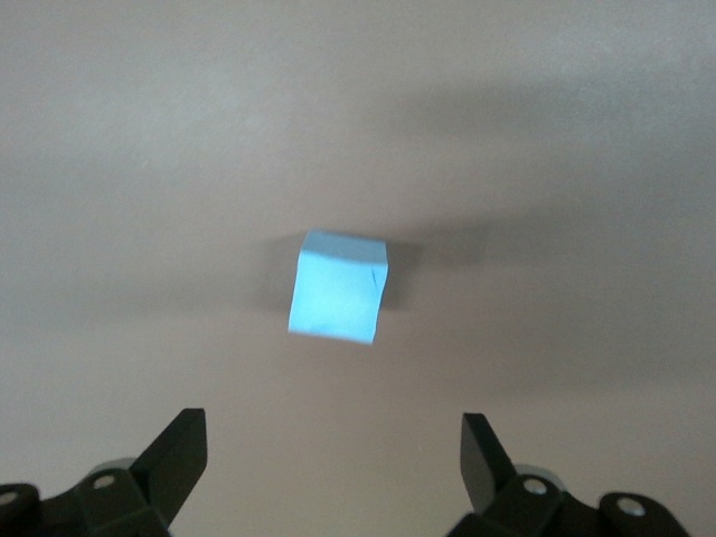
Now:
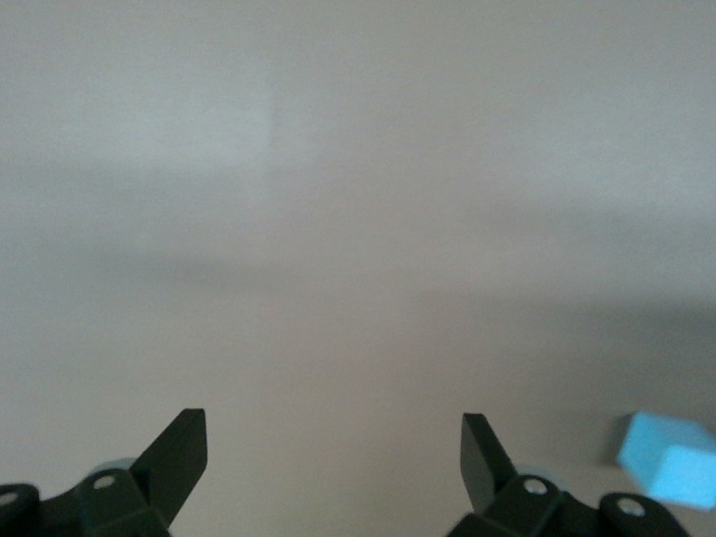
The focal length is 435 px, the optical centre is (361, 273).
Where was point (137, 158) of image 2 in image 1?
[255, 184]
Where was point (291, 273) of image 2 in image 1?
[486, 290]
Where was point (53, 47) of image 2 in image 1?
[106, 52]
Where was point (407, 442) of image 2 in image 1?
[640, 450]
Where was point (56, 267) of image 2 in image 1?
[170, 346]
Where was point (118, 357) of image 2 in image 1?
[270, 433]
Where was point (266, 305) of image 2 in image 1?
[457, 335]
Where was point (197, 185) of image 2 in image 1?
[347, 203]
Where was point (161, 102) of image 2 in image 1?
[279, 99]
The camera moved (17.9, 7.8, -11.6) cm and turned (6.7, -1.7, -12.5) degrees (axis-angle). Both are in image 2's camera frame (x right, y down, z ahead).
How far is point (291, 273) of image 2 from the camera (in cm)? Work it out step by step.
Match in image 1: (486, 290)
Lens distortion: small
Without the rotation = (486, 290) rotated by (-6.7, 1.7, 12.5) degrees = (490, 370)
Parallax in x = 490 - 291 = 199 px
Pixels from centre = 490 - 361 = 129 px
Depth = (focal length · move right - pixels from centre · move ahead) / parallax = (435 · 17.9 - 129 · (-11.6)) / 199 = (7786.5 - (-1496.4)) / 199 = 9282.9 / 199 = 46.6 cm
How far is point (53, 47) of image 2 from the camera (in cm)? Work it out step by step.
Match in image 1: (106, 52)
Lens distortion: small
Without the rotation = (106, 52) rotated by (-6.7, 1.7, 12.5) degrees = (181, 71)
Parallax in x = 181 - 53 = 128 px
Pixels from centre = 181 - 361 = -180 px
Depth = (focal length · move right - pixels from centre · move ahead) / parallax = (435 · 17.9 - (-180) · (-11.6)) / 128 = (7786.5 - 2088) / 128 = 5698.5 / 128 = 44.5 cm
